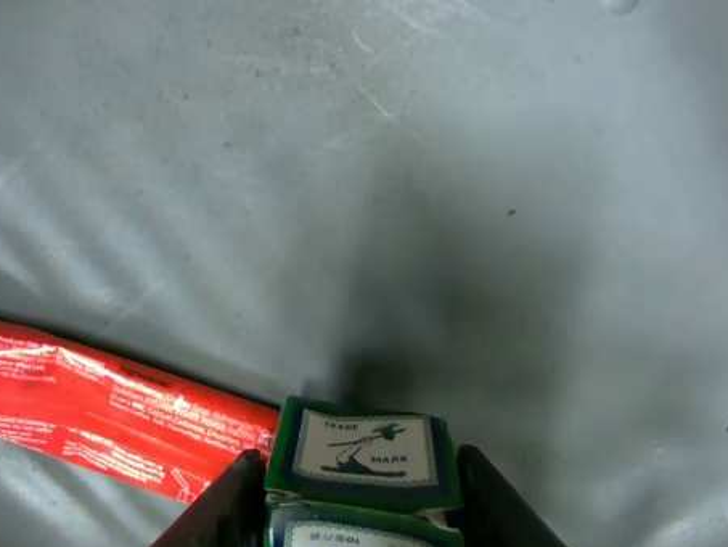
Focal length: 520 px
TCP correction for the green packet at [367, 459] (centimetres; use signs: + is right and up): +0.2, +1.2
